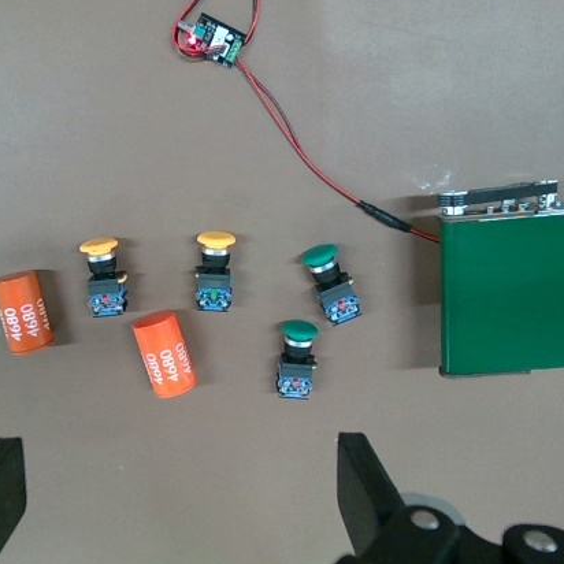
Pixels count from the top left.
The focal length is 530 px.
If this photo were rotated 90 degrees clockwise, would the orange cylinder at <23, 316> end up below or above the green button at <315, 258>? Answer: above
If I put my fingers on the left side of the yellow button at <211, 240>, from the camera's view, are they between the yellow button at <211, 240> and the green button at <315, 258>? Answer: no
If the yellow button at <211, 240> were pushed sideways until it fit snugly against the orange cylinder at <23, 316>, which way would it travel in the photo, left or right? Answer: left
